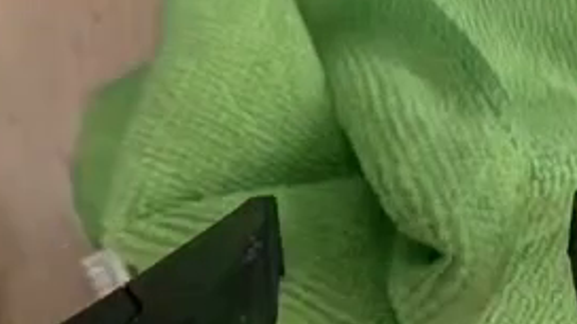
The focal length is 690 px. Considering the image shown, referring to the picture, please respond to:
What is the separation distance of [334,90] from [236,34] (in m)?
0.021

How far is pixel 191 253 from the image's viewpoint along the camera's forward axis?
0.087 m

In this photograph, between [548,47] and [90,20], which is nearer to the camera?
[548,47]

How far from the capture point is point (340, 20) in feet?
0.456

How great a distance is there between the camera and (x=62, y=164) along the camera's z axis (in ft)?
0.619

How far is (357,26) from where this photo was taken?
137 millimetres

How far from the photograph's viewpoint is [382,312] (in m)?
0.123

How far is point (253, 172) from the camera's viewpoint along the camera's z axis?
5.07 inches

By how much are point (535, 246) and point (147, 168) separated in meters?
0.072

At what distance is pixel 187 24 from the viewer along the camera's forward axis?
131 millimetres

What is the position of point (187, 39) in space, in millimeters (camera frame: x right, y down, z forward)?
(-18, -23, 129)

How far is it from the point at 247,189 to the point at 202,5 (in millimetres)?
36

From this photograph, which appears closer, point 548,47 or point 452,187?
point 452,187

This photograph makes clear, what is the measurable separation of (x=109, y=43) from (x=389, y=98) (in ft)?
0.313

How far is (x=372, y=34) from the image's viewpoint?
13.5cm

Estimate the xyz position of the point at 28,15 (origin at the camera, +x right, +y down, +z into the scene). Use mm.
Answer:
(-68, -39, 189)

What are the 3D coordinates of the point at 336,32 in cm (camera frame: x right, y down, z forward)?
(1.0, -2.6, 13.9)

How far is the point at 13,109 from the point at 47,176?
0.020 m

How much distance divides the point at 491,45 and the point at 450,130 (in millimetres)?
28

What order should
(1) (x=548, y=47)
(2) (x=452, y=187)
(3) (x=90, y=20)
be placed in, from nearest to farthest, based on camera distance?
1. (2) (x=452, y=187)
2. (1) (x=548, y=47)
3. (3) (x=90, y=20)

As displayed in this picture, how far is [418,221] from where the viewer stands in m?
0.114

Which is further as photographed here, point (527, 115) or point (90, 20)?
point (90, 20)

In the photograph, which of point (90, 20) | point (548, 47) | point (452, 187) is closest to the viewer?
point (452, 187)
